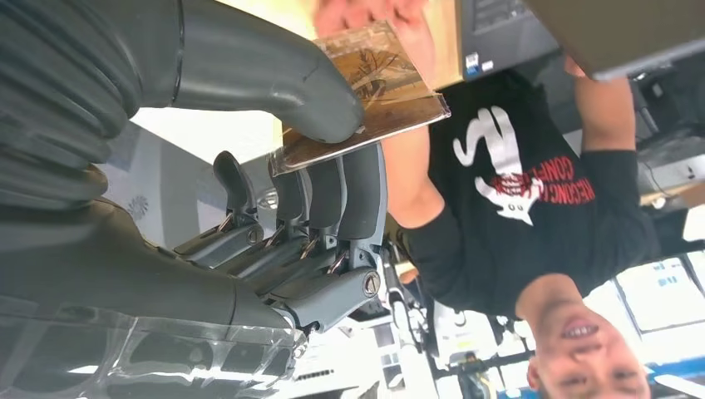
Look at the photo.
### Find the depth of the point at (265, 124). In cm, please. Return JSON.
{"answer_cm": 58.6}

